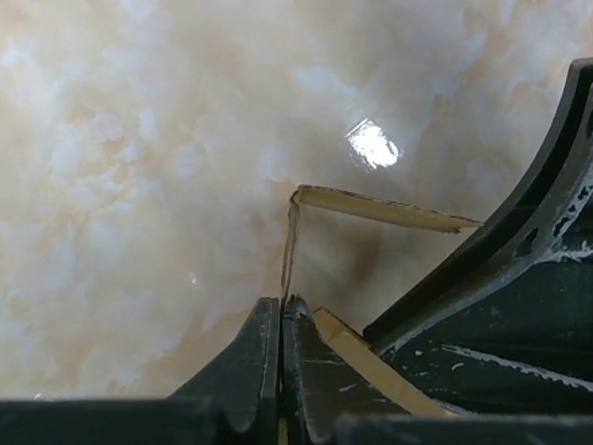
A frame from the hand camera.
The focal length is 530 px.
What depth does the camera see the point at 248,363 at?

9 centimetres or so.

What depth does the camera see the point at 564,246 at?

13 centimetres or so.

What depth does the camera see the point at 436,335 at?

16 centimetres or so.

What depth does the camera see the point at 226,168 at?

22 centimetres or so.

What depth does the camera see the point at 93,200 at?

22 centimetres or so.

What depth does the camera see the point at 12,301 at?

21 centimetres or so.

